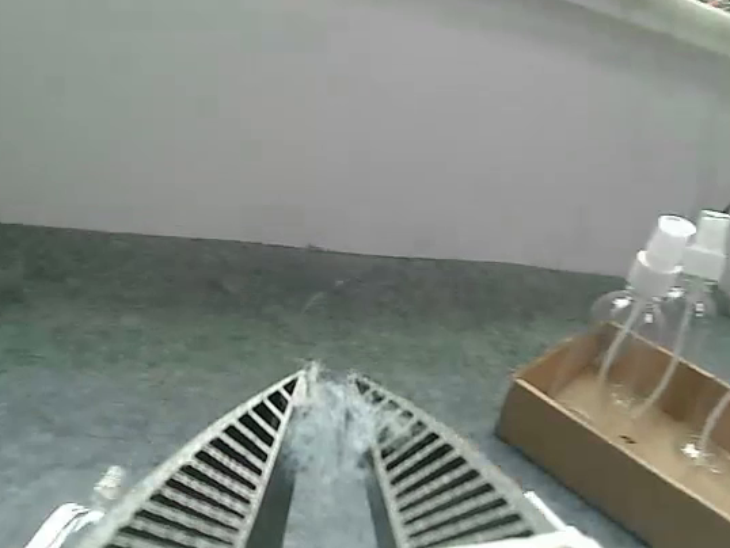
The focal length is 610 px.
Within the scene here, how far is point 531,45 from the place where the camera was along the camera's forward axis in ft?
1.584

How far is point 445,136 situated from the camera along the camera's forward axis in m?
0.503

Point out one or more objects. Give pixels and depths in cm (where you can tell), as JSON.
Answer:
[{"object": "plain pale wall", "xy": [323, 102], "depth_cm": 45.5}, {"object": "clear bottle", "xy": [323, 434]}]

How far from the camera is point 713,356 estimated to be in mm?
554

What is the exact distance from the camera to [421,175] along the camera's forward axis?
0.516 metres

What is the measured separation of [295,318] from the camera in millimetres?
431

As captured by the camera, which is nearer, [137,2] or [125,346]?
[125,346]

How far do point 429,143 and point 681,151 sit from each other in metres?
0.263

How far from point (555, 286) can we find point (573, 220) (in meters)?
0.066

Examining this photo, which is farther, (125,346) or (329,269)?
(329,269)

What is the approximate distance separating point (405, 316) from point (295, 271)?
9.6cm

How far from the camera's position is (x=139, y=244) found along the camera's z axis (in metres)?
0.464

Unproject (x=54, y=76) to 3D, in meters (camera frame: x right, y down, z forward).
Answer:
(-0.196, -0.125, 0.387)

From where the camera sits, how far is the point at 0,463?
0.260m

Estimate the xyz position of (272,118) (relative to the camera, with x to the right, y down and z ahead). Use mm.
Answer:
(-68, -113, 449)

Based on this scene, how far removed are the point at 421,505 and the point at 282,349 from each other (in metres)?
0.307

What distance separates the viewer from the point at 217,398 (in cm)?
33.4
